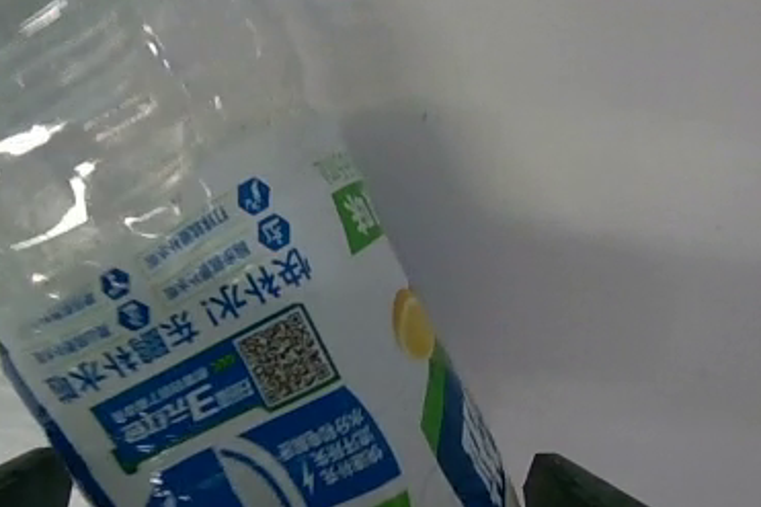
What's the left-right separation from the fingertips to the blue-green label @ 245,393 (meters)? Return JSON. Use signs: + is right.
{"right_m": -0.005}
